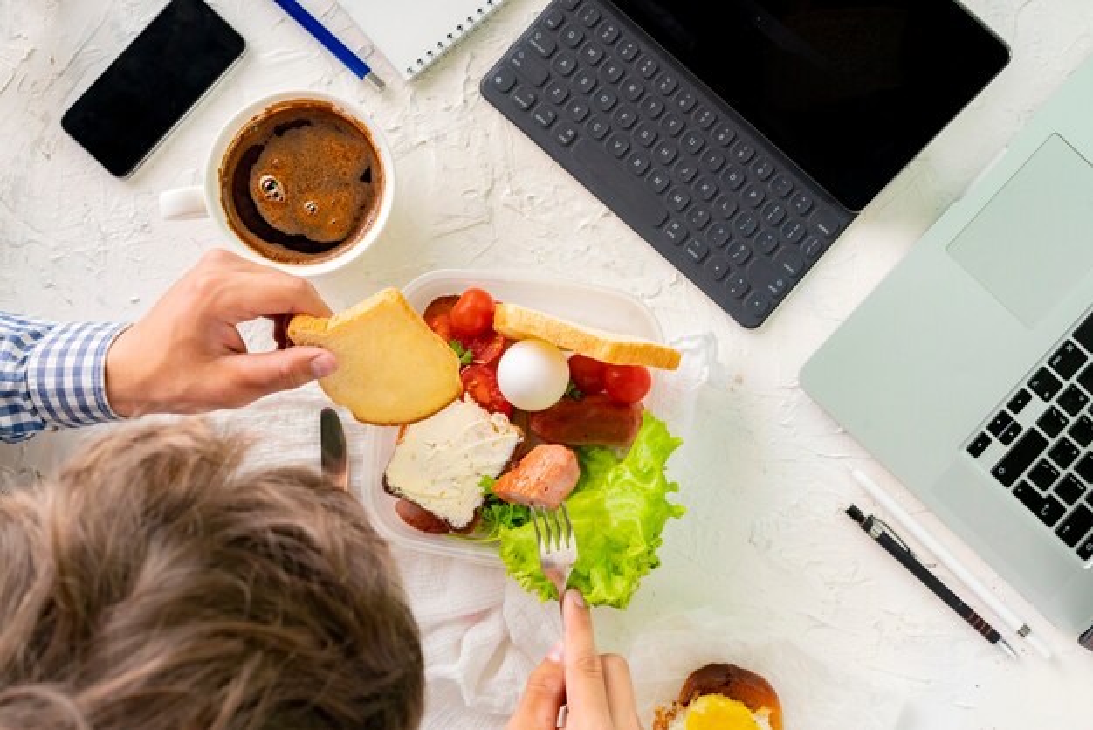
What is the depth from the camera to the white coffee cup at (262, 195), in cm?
74.6
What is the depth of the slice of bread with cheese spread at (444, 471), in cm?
77.7
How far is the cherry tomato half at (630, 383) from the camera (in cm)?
77.6
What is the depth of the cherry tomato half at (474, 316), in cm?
77.8
